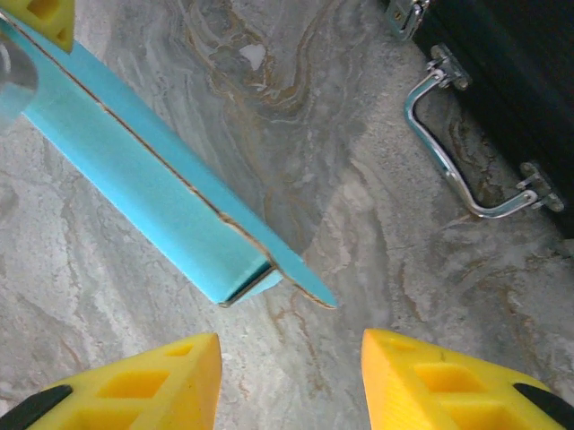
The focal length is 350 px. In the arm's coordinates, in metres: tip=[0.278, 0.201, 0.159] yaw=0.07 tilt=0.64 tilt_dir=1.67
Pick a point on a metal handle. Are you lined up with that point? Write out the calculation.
Metal handle: pixel (437, 78)
Going straight down, the gripper lands at: (295, 311)
Error right in the picture ≈ 0.095 m
Error up in the picture ≈ 0.148 m
Picture right, in the arm's axes = (cos(yaw), sin(yaw)) = (cos(0.07), sin(0.07)) = (0.998, 0.070)
Picture up, in the arm's axes = (-sin(yaw), cos(yaw)) = (-0.070, 0.998)
Move = error right × picture right + error up × picture up = 0.095 × (0.998, 0.070) + 0.148 × (-0.070, 0.998) = (0.084, 0.154) m
Target = tip + move = (0.278, 0.201) + (0.084, 0.154) = (0.362, 0.355) m
Length of the move = √(0.084² + 0.154²) = 0.175 m
Lined up (within 0.02 m)? 0.175 ≥ 0.02, so no
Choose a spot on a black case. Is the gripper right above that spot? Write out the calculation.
Black case: pixel (513, 45)
Going straight down, the gripper lands at: (295, 311)
Error right in the picture ≈ 0.122 m
Error up in the picture ≈ 0.145 m
Picture right, in the arm's axes = (cos(yaw), sin(yaw)) = (cos(0.07), sin(0.07)) = (0.998, 0.070)
Picture up, in the arm's axes = (-sin(yaw), cos(yaw)) = (-0.070, 0.998)
Move = error right × picture right + error up × picture up = 0.122 × (0.998, 0.070) + 0.145 × (-0.070, 0.998) = (0.112, 0.153) m
Target = tip + move = (0.278, 0.201) + (0.112, 0.153) = (0.390, 0.354) m
Length of the move = √(0.112² + 0.153²) = 0.190 m
Lined up (within 0.02 m)? 0.190 ≥ 0.02, so no
